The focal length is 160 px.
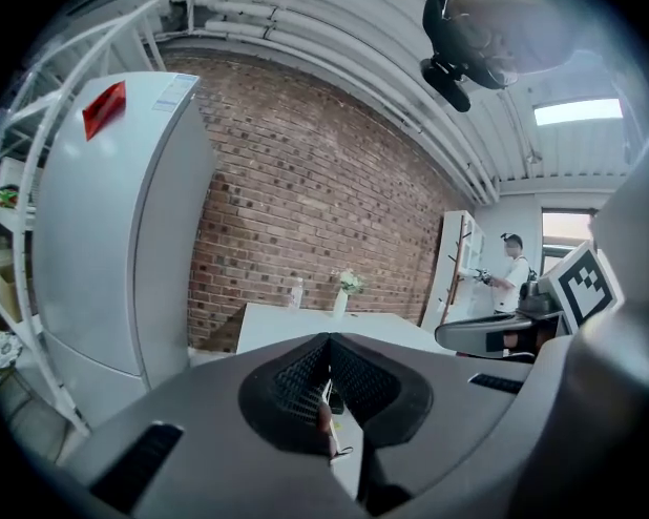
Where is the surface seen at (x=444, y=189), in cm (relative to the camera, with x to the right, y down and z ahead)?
(149.0, -86.3, 158.6)

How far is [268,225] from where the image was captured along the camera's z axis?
2.903 ft

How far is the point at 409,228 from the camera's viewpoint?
1.360 metres

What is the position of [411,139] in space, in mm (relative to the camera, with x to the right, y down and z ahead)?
(895, -1244, 1275)

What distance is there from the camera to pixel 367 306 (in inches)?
49.31

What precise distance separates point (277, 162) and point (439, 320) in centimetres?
200.2

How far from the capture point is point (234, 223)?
0.807 meters

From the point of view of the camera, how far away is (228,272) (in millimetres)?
824

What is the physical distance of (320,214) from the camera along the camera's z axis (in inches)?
39.56

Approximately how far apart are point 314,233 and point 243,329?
2.217ft

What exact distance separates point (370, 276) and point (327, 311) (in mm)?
437

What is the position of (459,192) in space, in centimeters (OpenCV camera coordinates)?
(195.1, -96.1, 177.2)

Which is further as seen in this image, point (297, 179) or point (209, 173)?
point (297, 179)

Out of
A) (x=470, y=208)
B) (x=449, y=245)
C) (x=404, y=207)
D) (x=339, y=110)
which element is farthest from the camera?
(x=470, y=208)

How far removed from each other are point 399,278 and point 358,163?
1053 mm

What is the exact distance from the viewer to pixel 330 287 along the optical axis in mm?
1096

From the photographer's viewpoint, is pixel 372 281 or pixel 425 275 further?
pixel 425 275

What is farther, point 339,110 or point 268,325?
point 339,110

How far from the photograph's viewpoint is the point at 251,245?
2.822ft

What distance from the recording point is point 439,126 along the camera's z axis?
99.2 centimetres

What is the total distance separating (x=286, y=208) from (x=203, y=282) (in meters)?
0.648

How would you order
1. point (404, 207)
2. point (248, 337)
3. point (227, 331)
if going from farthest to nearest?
1. point (404, 207)
2. point (227, 331)
3. point (248, 337)

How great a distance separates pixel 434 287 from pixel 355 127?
5.686 feet
